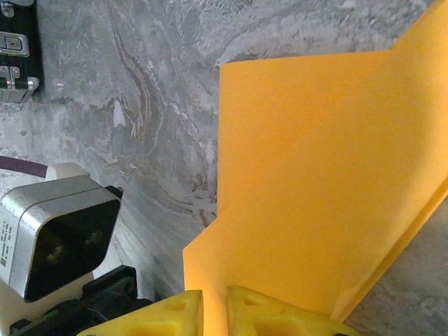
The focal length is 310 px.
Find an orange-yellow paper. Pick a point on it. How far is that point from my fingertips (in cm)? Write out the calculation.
Where the fingertips would meet: pixel (215, 302), depth ≈ 9.3 cm
Orange-yellow paper: pixel (308, 234), depth ≈ 8.0 cm
Ahead = object depth − fingertip depth = 8.0 − 9.3 = -1.3 cm
Right of the fingertips ≈ 2.4 cm
Down from the fingertips ≈ -2.3 cm
Straight-line distance = √(ahead² + right² + down²) = √((-1.3)² + 2.4² + (-2.3)²) = 3.6 cm
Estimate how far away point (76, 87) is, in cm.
28.1
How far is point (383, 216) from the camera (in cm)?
6.7
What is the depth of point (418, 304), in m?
0.067
